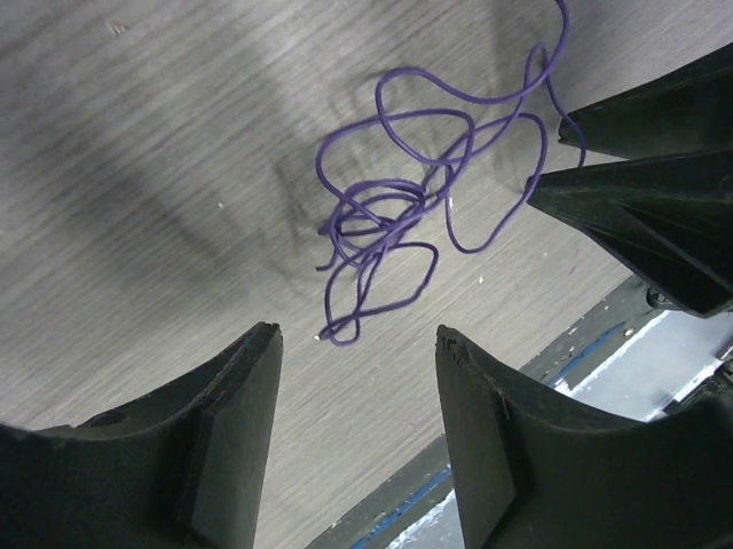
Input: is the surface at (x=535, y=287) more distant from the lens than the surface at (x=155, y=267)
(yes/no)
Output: Yes
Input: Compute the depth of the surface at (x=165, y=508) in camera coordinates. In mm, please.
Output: Maybe 64 millimeters.
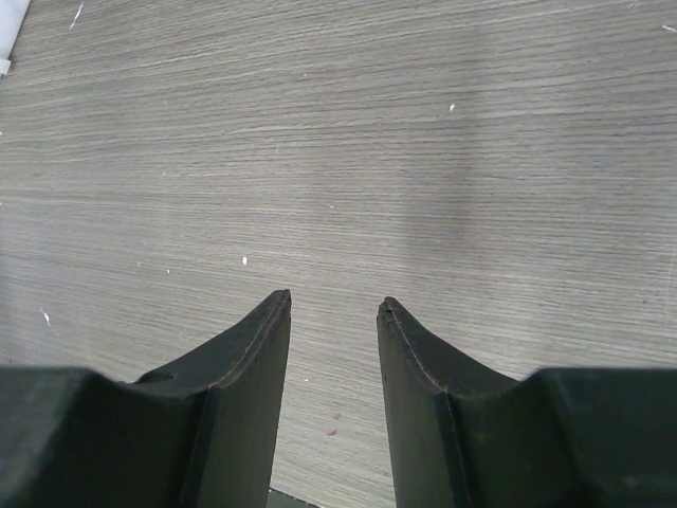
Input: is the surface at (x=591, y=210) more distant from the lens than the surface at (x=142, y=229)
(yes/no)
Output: No
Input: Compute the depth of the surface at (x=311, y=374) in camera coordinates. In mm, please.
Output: Maybe 295 millimeters.
